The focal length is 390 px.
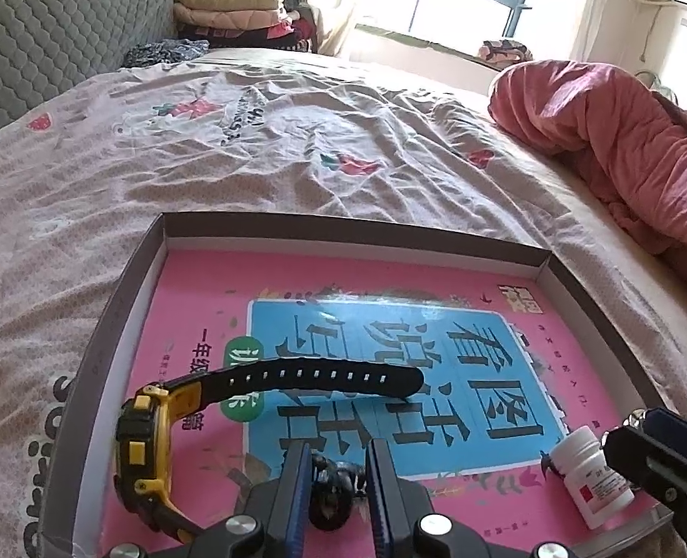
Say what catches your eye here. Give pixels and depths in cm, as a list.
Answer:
- shallow grey box tray (95, 366): 13.4 cm

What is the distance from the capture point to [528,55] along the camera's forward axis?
2380 millimetres

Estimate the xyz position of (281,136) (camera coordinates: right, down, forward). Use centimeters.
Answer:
(-7.2, -17.3, 43.5)

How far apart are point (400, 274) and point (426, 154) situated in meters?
0.302

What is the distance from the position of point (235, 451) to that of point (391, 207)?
0.270 metres

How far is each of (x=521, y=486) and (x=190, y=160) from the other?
376 millimetres

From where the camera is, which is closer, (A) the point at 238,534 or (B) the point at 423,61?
(A) the point at 238,534

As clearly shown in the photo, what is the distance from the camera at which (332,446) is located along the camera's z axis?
15.0 centimetres

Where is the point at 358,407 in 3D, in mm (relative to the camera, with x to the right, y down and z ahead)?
(7, 58, 169)

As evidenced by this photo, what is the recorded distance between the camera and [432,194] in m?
0.411

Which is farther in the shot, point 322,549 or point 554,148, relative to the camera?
point 554,148

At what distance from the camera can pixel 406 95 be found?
80.9 cm

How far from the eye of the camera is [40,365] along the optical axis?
149 mm

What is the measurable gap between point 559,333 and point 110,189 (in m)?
0.388

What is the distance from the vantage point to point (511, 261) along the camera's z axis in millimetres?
293

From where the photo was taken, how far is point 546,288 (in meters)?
0.288

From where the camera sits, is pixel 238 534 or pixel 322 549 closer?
pixel 238 534

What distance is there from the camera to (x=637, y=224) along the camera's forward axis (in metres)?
0.572
